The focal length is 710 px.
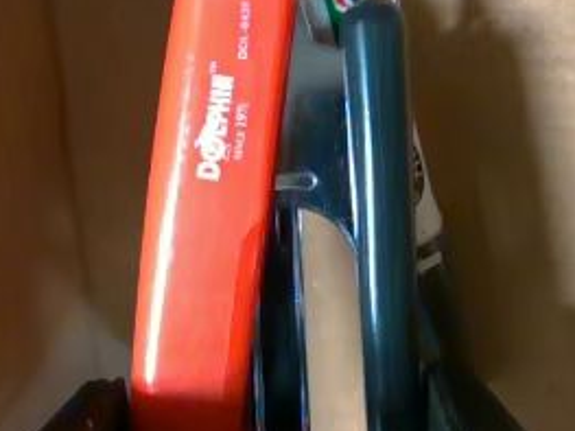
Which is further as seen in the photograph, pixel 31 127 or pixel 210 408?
pixel 31 127

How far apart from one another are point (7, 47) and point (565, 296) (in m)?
0.114

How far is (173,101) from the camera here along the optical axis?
0.274 ft

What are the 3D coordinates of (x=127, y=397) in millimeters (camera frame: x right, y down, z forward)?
(-21, 23, 92)

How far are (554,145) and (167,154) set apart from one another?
0.225 feet

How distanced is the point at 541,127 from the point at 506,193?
0.013m

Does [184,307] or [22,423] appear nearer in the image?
[184,307]

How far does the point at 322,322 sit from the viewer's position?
14.8 centimetres

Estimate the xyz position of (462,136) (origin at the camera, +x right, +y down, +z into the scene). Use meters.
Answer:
(0.030, -0.014, 0.123)

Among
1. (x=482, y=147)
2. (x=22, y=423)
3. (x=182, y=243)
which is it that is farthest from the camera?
(x=22, y=423)

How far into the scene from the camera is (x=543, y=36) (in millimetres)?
112

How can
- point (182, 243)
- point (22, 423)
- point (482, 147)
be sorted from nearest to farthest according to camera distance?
point (182, 243)
point (482, 147)
point (22, 423)

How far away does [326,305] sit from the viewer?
146 mm

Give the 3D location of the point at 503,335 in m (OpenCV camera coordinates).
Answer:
(0.040, 0.022, 0.136)

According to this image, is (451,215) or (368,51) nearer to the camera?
(368,51)

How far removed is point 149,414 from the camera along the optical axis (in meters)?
0.085

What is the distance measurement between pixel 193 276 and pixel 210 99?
2.1 cm

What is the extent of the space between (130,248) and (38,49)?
0.046 meters

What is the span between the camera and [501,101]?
0.118m

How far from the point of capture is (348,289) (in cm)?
14.4

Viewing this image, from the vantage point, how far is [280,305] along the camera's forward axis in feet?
0.311

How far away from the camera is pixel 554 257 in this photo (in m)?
0.127

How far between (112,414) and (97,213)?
75mm
